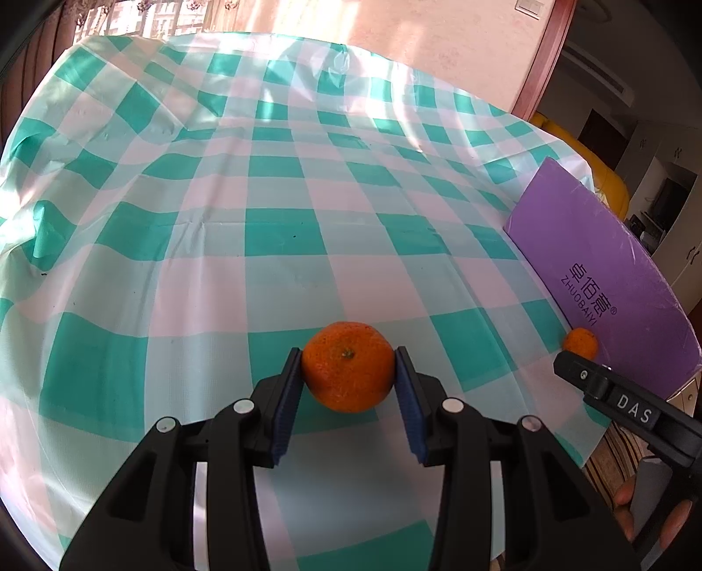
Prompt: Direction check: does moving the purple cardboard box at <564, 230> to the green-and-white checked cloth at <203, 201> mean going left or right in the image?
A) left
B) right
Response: A)

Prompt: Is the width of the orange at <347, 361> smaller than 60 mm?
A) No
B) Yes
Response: B)

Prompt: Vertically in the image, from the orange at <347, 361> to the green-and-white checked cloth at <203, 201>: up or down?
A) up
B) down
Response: A)

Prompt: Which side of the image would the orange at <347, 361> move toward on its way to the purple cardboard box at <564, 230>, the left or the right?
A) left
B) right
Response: B)

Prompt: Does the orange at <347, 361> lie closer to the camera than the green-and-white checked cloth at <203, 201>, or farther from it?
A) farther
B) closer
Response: B)

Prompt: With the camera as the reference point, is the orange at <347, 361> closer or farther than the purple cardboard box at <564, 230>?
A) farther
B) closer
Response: B)

